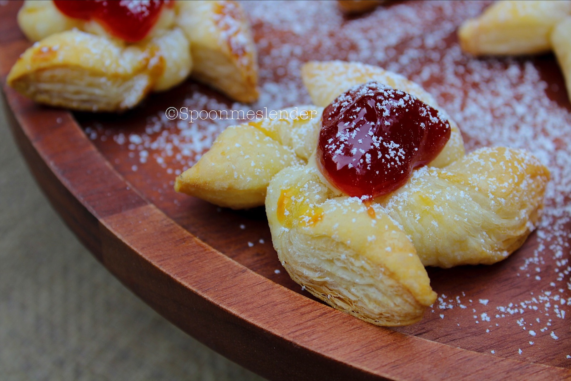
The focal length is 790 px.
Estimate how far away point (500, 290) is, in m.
0.19
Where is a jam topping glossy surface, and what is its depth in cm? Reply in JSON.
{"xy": [377, 139], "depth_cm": 18.1}
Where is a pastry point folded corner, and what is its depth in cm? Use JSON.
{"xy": [345, 251], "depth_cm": 17.3}
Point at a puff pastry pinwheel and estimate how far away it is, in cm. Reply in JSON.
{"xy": [372, 189], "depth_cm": 18.0}
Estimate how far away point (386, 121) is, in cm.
18.4
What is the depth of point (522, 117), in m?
0.24
